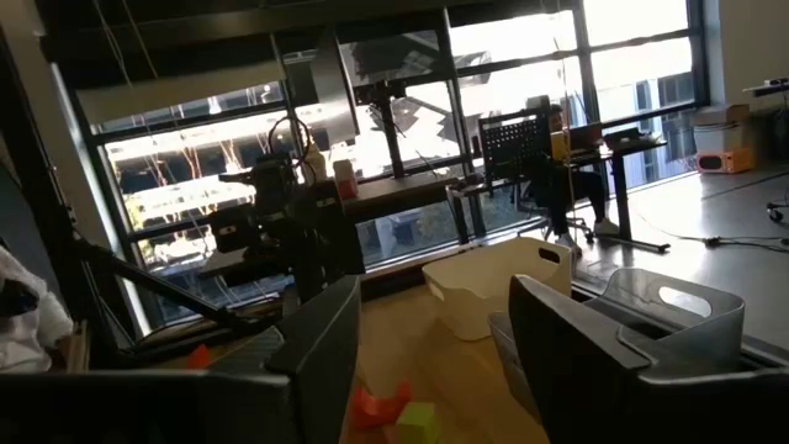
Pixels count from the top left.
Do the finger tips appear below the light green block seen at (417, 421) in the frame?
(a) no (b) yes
(a)
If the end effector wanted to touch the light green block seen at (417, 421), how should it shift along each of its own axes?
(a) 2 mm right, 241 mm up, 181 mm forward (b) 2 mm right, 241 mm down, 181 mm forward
(b)
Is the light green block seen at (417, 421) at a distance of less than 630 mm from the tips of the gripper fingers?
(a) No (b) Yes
(b)
